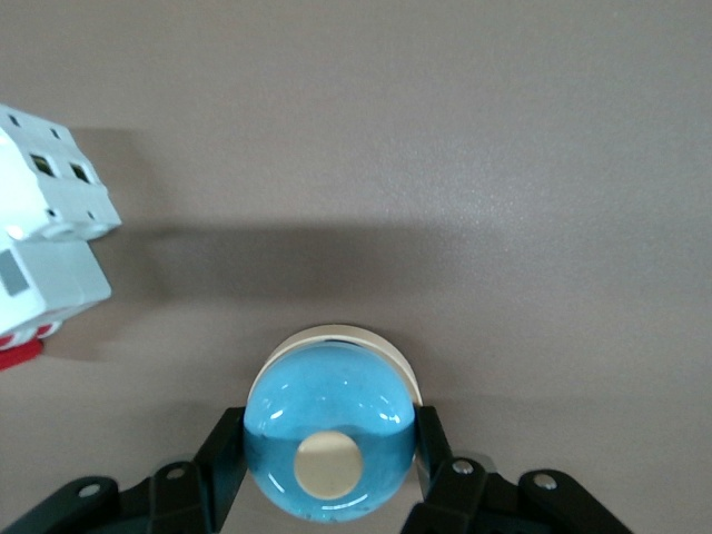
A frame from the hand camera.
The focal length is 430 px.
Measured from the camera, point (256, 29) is 156 mm away.
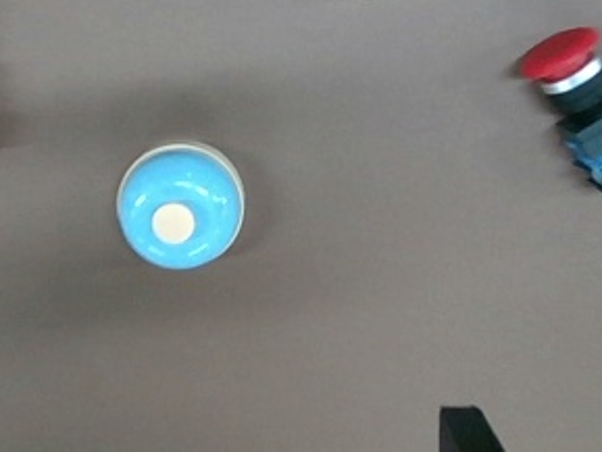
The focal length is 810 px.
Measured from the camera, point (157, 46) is 392 mm away.
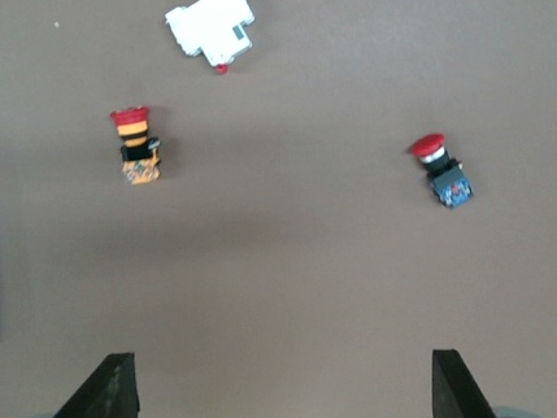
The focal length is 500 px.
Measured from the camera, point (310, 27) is 516 mm away.
